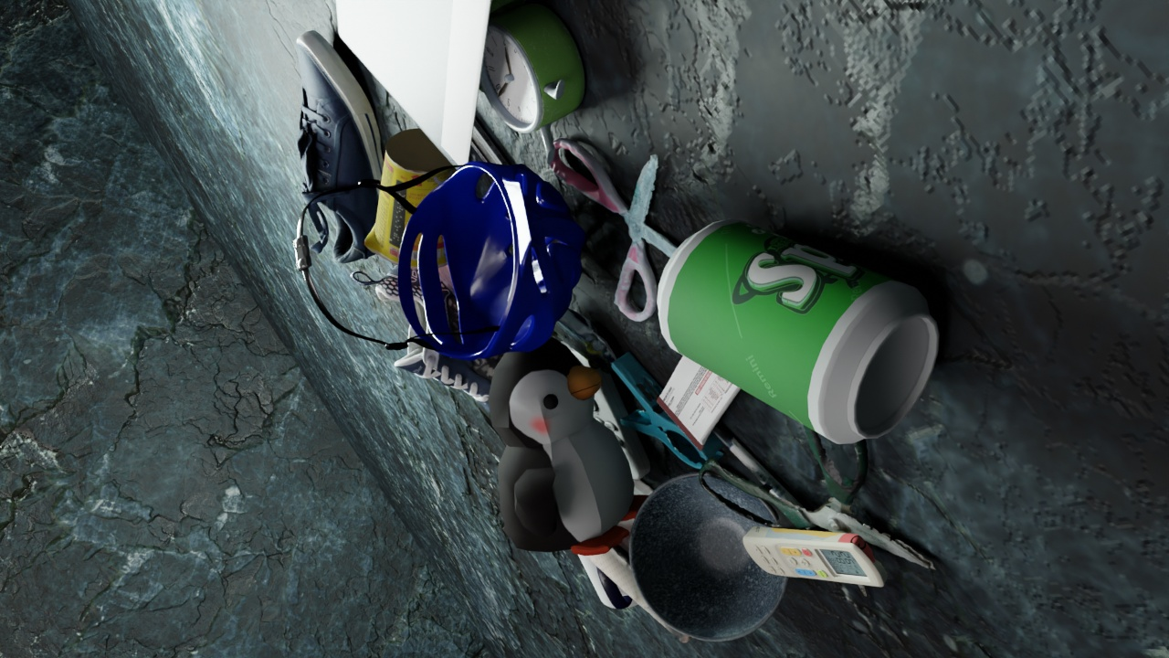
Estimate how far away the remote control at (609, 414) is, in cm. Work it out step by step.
Opposite edges: (579, 351), (638, 481)
Physical size across the line of sight ≈ 14.2 cm
Apparent size = √((638 - 579)² + (481 - 351)²) = 143 px
Focal length ≈ 840 px
Depth = focal length · physical size / apparent size = 840 · 14.2 / 143 = 83.4 cm
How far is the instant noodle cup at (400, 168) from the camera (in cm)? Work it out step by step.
Opposite edges: (408, 129), (395, 263)
Physical size across the line of sight ≈ 13.3 cm
Apparent size = √((408 - 395)² + (263 - 129)²) = 135 px
Depth = focal length · physical size / apparent size = 840 · 13.3 / 135 = 82.8 cm
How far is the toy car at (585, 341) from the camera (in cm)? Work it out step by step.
Opposite edges: (560, 319), (612, 362)
Physical size across the line of sight ≈ 6.2 cm
Apparent size = √((612 - 560)² + (362 - 319)²) = 67 px
Depth = focal length · physical size / apparent size = 840 · 6.2 / 67 = 77.7 cm
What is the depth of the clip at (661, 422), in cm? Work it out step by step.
Opposite edges: (617, 358), (719, 459)
Physical size across the line of sight ≈ 12.3 cm
Apparent size = √((719 - 617)² + (459 - 358)²) = 144 px
Depth = focal length · physical size / apparent size = 840 · 12.3 / 144 = 71.8 cm
